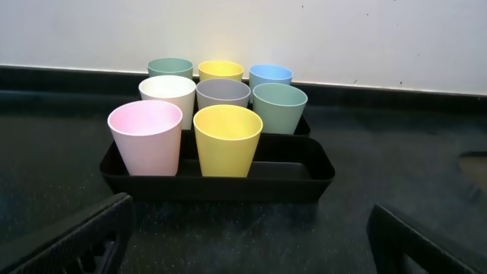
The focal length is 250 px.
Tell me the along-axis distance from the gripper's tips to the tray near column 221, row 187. Approx. 0.144 m.
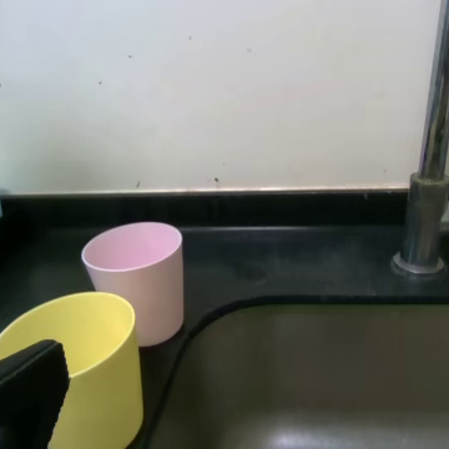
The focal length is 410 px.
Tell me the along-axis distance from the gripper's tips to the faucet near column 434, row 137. Approx. 0.303 m.
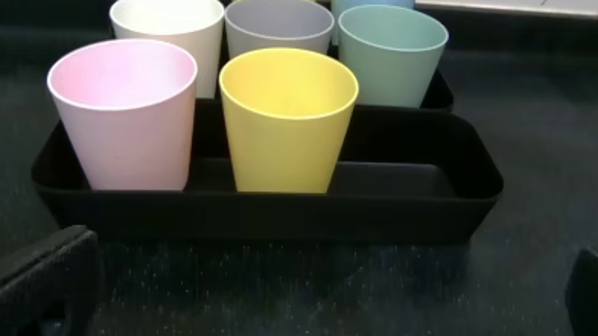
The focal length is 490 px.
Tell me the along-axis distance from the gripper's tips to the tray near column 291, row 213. Approx. 0.145 m.
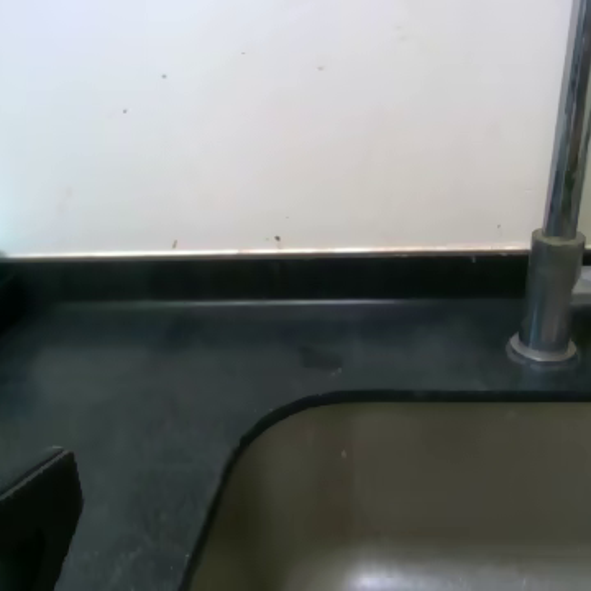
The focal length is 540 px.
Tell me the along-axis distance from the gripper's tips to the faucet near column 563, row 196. Approx. 0.303 m.
